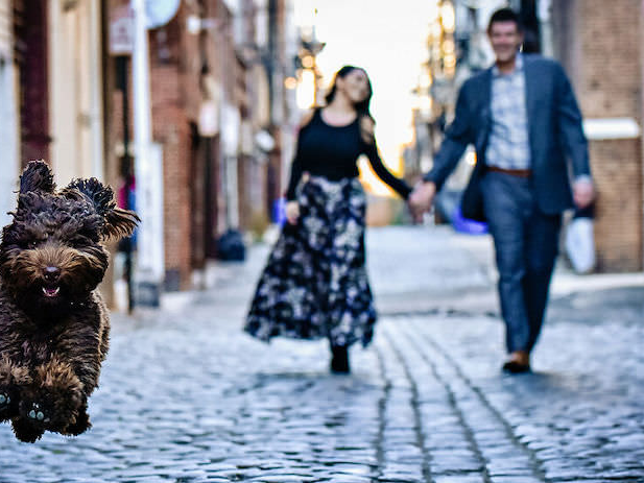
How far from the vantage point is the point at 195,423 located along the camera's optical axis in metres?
6.96

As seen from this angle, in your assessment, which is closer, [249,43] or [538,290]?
[538,290]

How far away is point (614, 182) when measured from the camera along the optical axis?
963 inches

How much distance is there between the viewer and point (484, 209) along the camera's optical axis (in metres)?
8.85

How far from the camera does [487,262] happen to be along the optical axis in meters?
27.6

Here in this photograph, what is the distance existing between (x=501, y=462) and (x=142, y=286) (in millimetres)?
12844

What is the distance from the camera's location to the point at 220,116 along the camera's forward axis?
35.2 m

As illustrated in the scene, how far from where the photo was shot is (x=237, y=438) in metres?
6.37

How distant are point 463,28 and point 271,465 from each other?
5194cm

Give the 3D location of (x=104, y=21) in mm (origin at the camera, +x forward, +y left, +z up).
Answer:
(17657, 2543, 2579)

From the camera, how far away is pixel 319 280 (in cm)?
904

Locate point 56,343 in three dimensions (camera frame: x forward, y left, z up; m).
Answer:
(3.67, 0.65, -0.25)

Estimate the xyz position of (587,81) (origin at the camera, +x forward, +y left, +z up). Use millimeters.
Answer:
(24753, -4340, 2614)

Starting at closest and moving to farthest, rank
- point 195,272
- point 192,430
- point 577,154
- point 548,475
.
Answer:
point 548,475 < point 192,430 < point 577,154 < point 195,272

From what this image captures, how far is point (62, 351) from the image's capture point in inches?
144

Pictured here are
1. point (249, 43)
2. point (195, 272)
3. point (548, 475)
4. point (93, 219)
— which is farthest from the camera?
point (249, 43)

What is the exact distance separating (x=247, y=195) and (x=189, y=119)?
1990cm

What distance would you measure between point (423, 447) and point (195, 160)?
2135 centimetres

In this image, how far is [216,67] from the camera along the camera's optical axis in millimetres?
34898

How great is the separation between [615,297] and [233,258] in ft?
51.9

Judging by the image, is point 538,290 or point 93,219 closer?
point 93,219

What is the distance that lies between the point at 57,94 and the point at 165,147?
6.96 metres

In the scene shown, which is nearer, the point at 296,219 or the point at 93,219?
the point at 93,219
